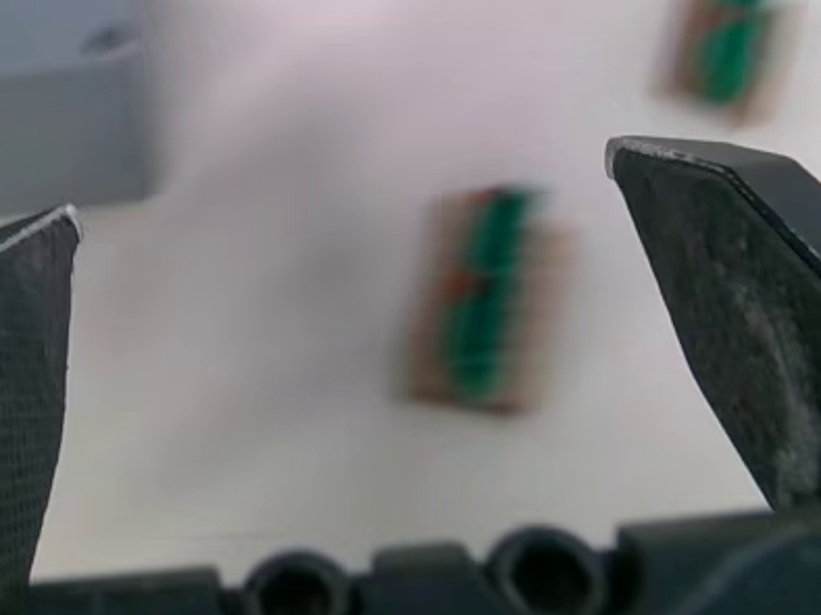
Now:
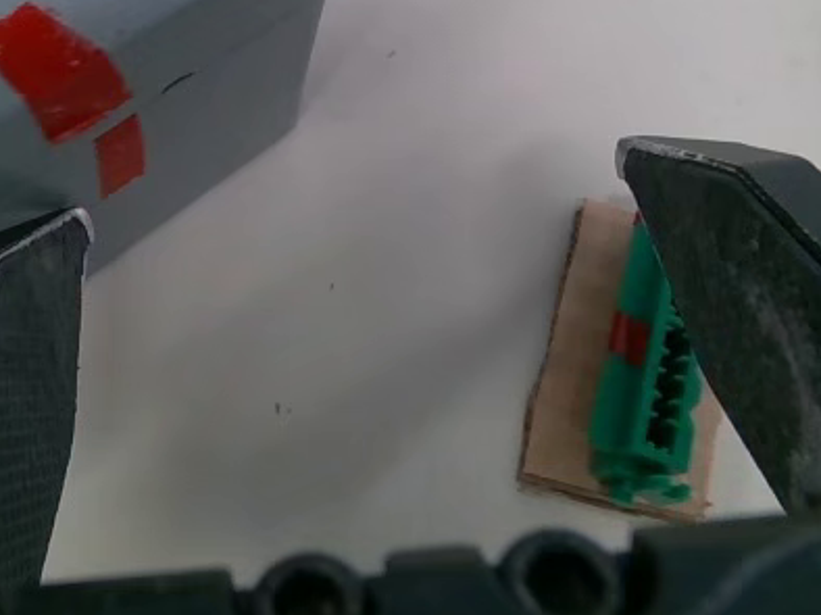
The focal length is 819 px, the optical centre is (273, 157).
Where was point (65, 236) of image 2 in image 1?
on the gripper
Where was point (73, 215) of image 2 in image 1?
on the gripper
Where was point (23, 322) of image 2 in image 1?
on the gripper
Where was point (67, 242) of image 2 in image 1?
on the gripper
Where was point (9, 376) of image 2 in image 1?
on the gripper
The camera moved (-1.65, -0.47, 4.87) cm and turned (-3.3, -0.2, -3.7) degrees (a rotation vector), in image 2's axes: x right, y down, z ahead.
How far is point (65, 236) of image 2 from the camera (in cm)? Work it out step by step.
Same point in image 1: it moves with the camera, so can't triangulate
Depth by eye: about 9.8 cm
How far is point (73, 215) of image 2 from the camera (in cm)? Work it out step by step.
Same point in image 1: it moves with the camera, so can't triangulate
Depth by eye: about 10.0 cm
